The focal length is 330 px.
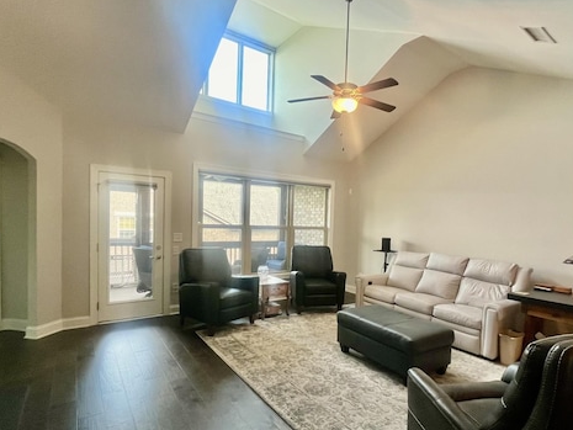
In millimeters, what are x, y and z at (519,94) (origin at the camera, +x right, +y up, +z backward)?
(3085, 1580, -4153)

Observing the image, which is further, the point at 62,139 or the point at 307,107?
the point at 307,107

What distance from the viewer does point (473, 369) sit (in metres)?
3.04

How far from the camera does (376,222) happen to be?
20.4ft

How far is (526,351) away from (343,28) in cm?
502

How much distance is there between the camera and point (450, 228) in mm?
4934

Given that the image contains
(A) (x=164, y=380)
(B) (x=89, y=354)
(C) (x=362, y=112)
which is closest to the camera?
(A) (x=164, y=380)

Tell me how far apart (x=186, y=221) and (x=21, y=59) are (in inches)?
96.7

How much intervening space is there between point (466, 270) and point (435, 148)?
2070 mm

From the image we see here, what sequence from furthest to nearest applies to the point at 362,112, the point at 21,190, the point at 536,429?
the point at 362,112, the point at 21,190, the point at 536,429

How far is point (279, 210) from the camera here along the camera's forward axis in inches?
238

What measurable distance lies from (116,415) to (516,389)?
252 cm

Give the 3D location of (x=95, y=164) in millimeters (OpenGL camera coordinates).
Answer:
(-2381, 617, -4354)

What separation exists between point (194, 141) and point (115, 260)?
201cm

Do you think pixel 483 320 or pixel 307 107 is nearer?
pixel 483 320

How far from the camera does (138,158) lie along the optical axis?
4.64 metres

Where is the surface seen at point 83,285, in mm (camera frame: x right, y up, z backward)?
(-2535, -904, -4270)

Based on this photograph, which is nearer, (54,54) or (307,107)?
(54,54)

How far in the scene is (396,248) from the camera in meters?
5.80

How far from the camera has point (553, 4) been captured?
2.17 m

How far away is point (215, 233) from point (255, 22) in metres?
3.55

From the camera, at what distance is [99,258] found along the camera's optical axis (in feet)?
14.4

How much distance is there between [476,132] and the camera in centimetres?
464
